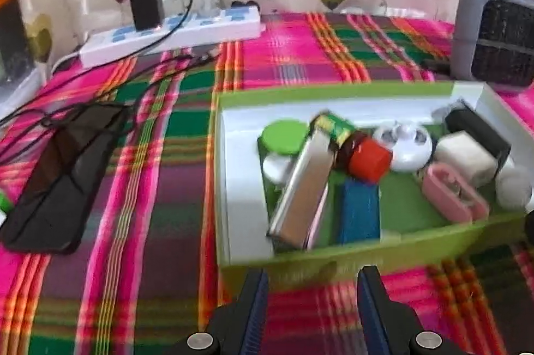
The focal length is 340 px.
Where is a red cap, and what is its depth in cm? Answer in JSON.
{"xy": [369, 162], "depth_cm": 20.4}
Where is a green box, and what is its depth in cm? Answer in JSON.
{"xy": [366, 103], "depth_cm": 26.5}
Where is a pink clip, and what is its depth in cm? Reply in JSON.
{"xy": [451, 194], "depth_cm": 20.1}
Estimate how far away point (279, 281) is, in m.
0.158
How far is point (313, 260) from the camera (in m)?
0.149
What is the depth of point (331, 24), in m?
0.460
